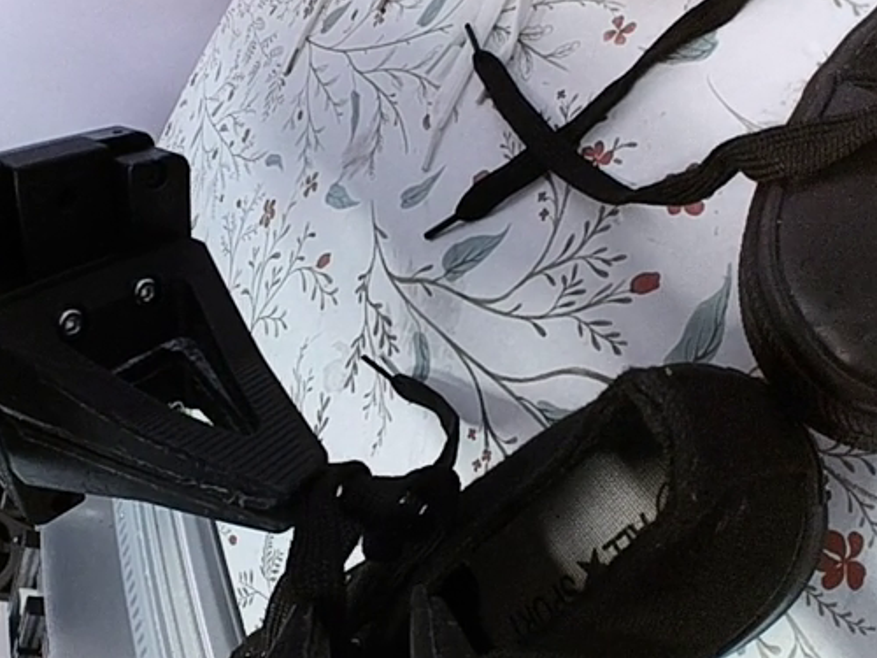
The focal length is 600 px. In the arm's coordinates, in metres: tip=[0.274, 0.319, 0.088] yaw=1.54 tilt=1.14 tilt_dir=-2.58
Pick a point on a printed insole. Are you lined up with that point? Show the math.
Printed insole: at (535, 565)
Spot straight below the gripper: (368, 623)
Offset right in the picture: about -0.007 m, ignoring height (the point only appears right of the landing spot because of the viewpoint)
Offset up in the picture: about 0.008 m
Picture right, in the arm's axes = (cos(yaw), sin(yaw)) = (cos(1.54), sin(1.54)) = (0.031, 1.000)
Picture up, in the arm's axes = (-sin(yaw), cos(yaw)) = (-1.000, 0.031)
Move = offset right * picture right + offset up * picture up = -0.007 * (0.031, 1.000) + 0.008 * (-1.000, 0.031) = (-0.008, -0.007) m
Goal = tip + move = (0.274, 0.319) + (-0.008, -0.007) = (0.266, 0.312) m
Distance to move = sqrt((-0.008)^2 + (-0.007)^2) = 0.011 m
Lined up (within 0.02 m)? 0.011 < 0.02, so yes
